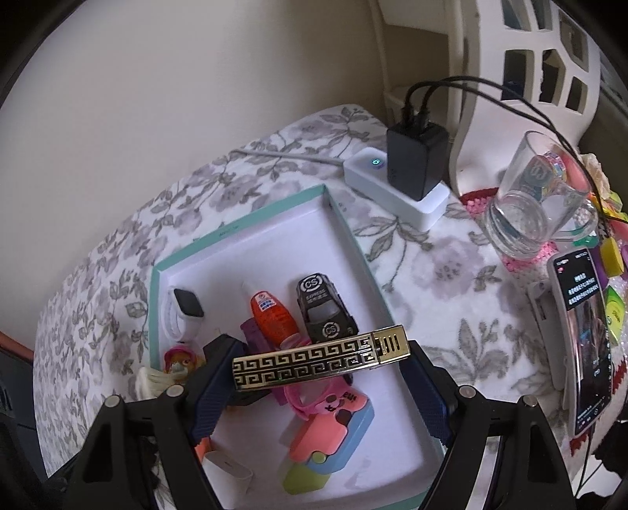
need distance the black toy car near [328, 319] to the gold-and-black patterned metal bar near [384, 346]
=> 2.5 inches
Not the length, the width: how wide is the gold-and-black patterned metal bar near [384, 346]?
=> 0.6 inches
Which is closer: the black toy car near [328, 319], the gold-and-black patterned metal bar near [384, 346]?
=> the gold-and-black patterned metal bar
